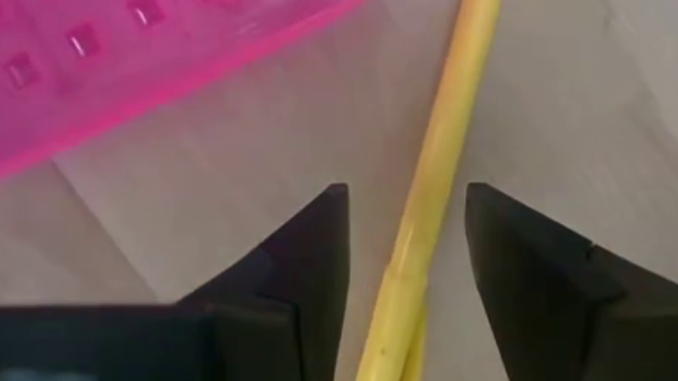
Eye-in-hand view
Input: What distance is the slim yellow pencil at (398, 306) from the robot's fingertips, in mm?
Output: Approximately 32 millimeters.
